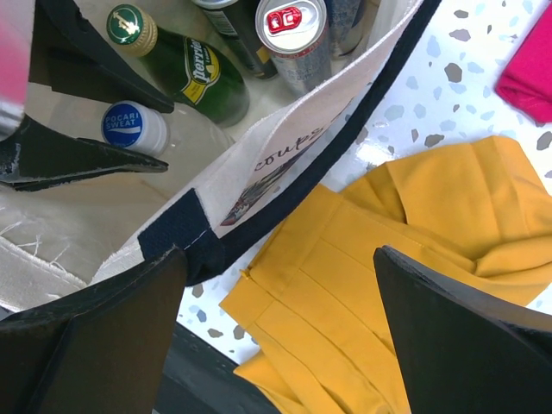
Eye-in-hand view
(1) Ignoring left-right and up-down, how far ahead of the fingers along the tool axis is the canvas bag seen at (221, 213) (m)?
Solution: 0.014
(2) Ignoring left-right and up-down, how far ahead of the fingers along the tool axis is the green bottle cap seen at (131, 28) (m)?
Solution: 0.137
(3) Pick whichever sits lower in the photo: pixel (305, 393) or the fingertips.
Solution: pixel (305, 393)
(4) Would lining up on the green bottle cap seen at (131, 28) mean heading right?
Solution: no
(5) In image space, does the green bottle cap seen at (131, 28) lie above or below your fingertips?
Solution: above
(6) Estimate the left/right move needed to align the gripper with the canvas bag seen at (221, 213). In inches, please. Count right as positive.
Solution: -1.0
